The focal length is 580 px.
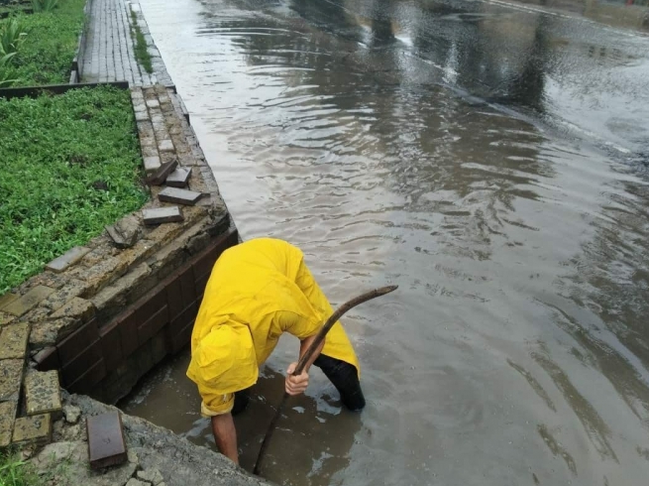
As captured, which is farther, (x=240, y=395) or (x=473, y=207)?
(x=473, y=207)

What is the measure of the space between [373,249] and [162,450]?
8.95ft

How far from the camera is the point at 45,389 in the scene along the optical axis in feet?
8.70

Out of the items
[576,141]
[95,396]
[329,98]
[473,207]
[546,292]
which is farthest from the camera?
[329,98]

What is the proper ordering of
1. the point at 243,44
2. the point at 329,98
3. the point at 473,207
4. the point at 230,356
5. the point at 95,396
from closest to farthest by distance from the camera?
the point at 230,356 → the point at 95,396 → the point at 473,207 → the point at 329,98 → the point at 243,44

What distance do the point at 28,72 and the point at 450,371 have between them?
696 cm

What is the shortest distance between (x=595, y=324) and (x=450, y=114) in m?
3.91

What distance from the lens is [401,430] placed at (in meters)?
3.33

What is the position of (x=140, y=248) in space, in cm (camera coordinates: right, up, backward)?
(-117, -3, -362)

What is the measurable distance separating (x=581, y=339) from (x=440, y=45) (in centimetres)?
751

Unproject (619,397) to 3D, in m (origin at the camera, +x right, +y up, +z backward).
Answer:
(1.71, -0.89, -3.42)

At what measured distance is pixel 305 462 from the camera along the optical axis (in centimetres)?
320

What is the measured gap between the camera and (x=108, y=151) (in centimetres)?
510

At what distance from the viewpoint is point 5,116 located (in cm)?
586

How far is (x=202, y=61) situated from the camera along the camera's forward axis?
9934 millimetres

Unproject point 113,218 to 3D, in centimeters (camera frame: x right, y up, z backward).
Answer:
(-148, 17, -401)

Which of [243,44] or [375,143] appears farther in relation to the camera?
[243,44]

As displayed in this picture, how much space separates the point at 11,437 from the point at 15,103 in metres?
4.93

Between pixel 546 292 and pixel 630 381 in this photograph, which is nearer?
pixel 630 381

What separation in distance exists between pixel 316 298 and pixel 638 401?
195 centimetres

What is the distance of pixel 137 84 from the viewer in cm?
732

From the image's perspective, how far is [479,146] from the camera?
6.39 meters

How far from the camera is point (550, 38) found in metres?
10.3
